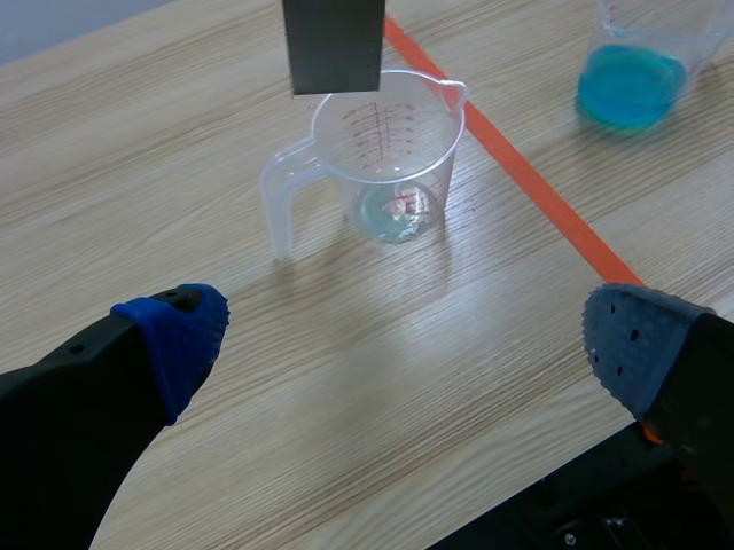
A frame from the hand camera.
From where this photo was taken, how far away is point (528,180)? Looks like 0.344 meters.
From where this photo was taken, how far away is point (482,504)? Looks like 0.249 meters.
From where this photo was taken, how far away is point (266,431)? Looks like 0.278 meters.
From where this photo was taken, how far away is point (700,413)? Looks like 0.079 meters.
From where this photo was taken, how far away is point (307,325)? Looks like 0.307 meters.
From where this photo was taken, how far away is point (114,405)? Looks like 0.077 meters.
